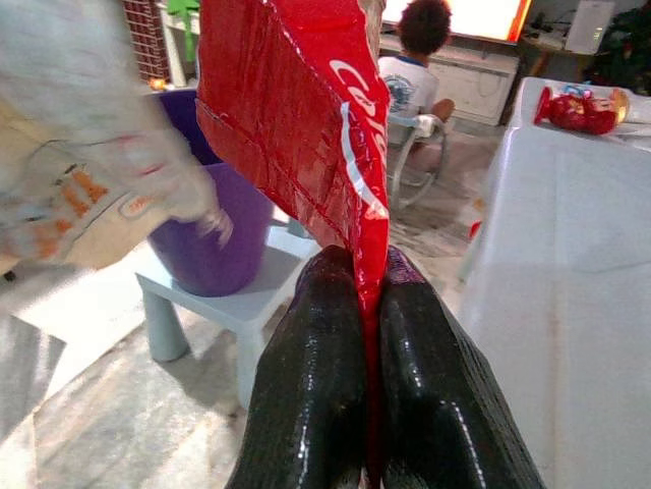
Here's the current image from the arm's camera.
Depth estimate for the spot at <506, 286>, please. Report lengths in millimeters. 185 mm.
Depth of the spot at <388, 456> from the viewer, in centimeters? Approximately 6.2 cm.
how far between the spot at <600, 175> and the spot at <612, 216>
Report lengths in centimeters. roughly 4.7 cm
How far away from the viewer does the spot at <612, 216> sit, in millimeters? Approximately 234 mm.
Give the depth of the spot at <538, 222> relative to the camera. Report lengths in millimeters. It's 223 mm away.
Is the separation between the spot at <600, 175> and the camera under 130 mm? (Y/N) N
